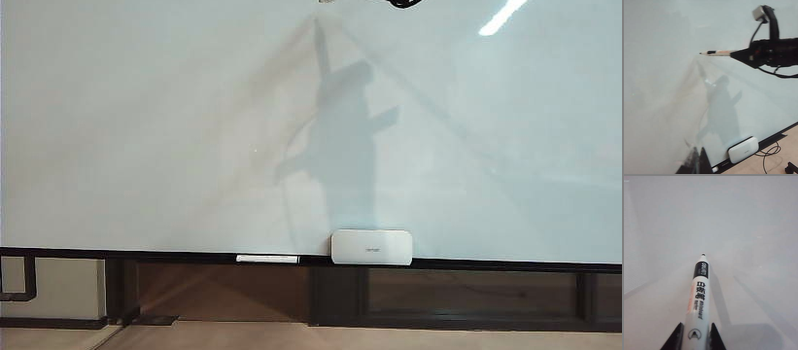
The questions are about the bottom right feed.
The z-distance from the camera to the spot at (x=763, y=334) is 0.221 m.
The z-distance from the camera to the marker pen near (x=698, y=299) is 0.112 m.
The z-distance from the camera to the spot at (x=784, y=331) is 0.207 m.
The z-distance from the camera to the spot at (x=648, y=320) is 0.396 m.
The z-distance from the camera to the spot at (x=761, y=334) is 0.223 m.
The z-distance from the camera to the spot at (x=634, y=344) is 0.475 m.
